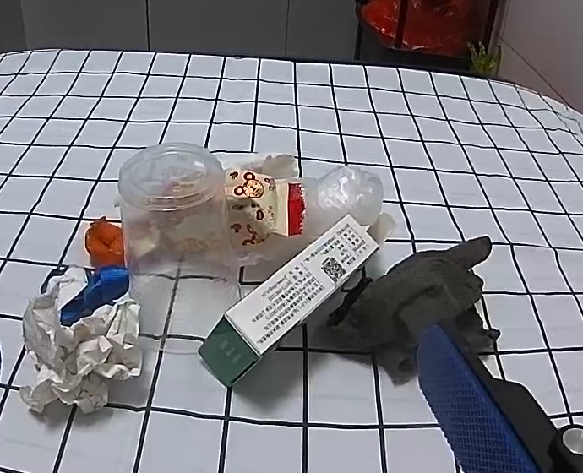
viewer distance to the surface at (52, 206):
34.8 cm
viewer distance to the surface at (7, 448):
21.1 cm
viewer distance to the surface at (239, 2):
117.1 cm
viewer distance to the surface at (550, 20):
69.7 cm
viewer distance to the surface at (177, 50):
124.9 cm
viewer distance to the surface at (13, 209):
34.0 cm
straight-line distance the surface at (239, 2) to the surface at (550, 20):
75.6 cm
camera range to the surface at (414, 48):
89.5 cm
